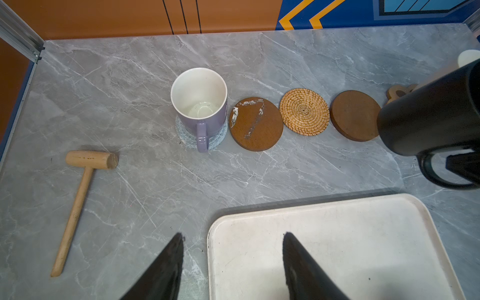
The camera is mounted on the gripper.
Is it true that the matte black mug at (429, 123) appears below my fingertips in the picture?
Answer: No.
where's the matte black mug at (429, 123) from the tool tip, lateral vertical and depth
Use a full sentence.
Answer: The gripper-frame move from the fingertips to the matte black mug at (429, 123) is 22.0 centimetres right, 2.4 centimetres up and 11.9 centimetres forward.
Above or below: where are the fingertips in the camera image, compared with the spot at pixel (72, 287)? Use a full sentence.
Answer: In the camera image, the fingertips are above the spot at pixel (72, 287).
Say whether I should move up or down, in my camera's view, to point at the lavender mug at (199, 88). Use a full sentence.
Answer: From the wrist cam's viewpoint, getting the tool on the lavender mug at (199, 88) means going up.
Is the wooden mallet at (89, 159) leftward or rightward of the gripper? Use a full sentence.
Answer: In this image, the wooden mallet at (89, 159) sits on the gripper's left.
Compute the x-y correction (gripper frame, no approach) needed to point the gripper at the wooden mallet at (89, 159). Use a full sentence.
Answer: Aligning the claw with the wooden mallet at (89, 159) in the tool frame takes 24.7 centimetres left and 5.9 centimetres down.
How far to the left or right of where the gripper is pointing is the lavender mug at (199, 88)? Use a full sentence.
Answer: Compared with the fingertips, the lavender mug at (199, 88) sits off to the side by 6.4 centimetres left.
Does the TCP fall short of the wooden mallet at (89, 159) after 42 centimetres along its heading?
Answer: no
